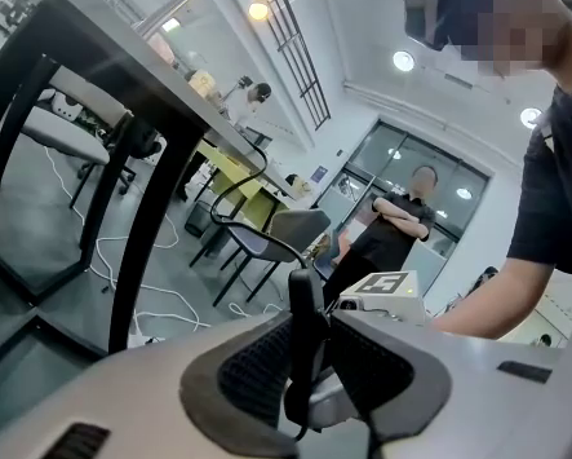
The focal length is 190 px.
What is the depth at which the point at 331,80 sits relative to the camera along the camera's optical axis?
433.3 centimetres

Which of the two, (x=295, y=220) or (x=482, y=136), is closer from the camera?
(x=295, y=220)

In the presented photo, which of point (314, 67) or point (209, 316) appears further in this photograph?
point (314, 67)

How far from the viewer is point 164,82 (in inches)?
4.82

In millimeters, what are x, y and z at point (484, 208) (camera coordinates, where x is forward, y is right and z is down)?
(3165, 4546, -415)

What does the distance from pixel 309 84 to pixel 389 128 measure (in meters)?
2.614

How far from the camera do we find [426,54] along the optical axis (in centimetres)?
266.1

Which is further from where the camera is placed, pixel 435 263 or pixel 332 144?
pixel 332 144

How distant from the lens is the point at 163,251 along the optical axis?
119.8 cm

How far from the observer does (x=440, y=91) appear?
3.137 meters

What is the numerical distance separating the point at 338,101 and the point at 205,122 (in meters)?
6.343

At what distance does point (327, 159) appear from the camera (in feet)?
16.195

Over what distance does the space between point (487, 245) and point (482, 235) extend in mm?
238

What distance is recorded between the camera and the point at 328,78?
421.6 centimetres

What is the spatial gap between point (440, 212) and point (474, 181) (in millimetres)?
1383

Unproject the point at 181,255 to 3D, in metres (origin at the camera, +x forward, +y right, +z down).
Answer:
(1.312, -0.735, 0.185)

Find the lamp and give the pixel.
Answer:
(260, 8)

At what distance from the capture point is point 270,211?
2027 millimetres

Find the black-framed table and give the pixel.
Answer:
(131, 60)
